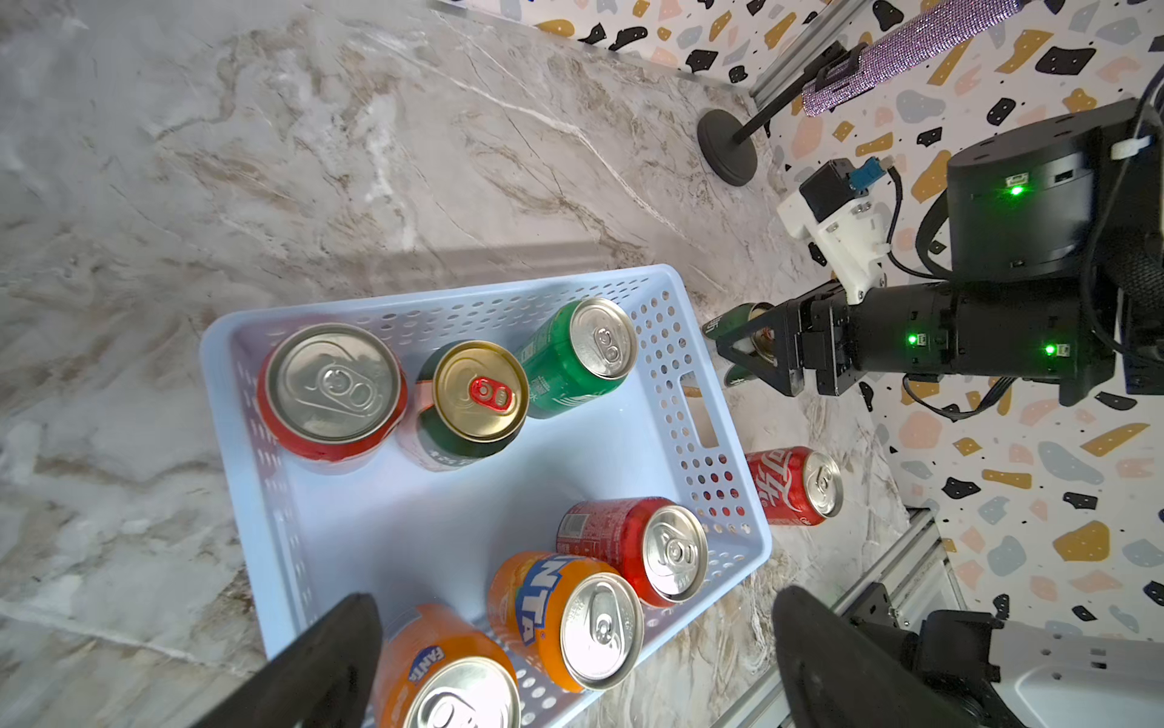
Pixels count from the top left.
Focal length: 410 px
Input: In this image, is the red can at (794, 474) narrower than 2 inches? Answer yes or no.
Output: No
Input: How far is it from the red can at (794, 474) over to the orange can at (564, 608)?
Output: Best guess: 9.3 inches.
